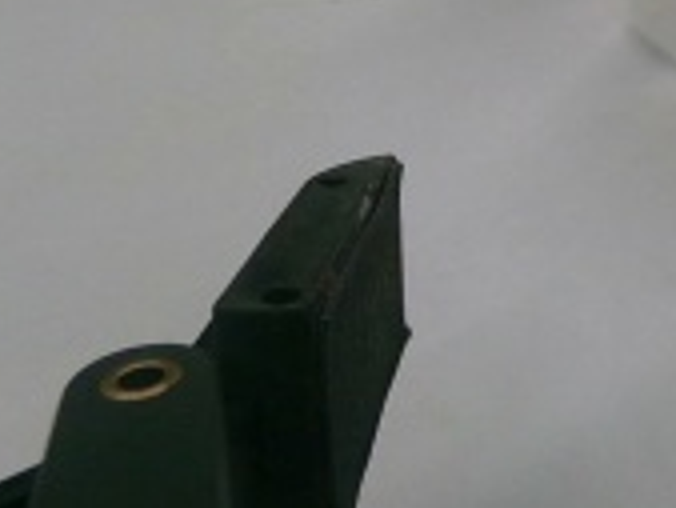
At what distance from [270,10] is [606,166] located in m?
0.127

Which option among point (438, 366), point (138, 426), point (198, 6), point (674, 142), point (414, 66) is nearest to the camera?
point (138, 426)

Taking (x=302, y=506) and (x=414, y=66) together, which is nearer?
(x=302, y=506)

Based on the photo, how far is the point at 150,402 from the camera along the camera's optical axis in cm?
7.1

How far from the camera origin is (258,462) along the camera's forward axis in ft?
0.259

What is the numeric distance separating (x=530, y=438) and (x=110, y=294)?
10.4cm

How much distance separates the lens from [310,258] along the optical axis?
0.081 m

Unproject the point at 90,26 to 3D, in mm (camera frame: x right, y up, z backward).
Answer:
(-77, 73, -294)

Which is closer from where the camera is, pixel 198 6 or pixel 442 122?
pixel 442 122

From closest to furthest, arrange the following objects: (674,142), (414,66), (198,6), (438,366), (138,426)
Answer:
(138,426)
(438,366)
(674,142)
(414,66)
(198,6)

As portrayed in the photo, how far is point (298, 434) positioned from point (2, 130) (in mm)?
213

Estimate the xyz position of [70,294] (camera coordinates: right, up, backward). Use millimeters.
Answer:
(-60, -9, -221)

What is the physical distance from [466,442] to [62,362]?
9.1cm

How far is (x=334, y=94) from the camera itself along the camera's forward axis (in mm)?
256

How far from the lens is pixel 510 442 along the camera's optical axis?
17.7 cm

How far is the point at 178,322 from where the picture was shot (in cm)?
21.1

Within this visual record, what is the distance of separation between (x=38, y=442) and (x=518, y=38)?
0.553ft

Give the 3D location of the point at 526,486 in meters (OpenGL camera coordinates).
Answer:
(0.037, -0.045, -0.170)

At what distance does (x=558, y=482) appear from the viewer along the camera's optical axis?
6.67 inches

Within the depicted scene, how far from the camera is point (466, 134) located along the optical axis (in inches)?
9.36

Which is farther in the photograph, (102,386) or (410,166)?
(410,166)

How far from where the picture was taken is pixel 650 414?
175 millimetres
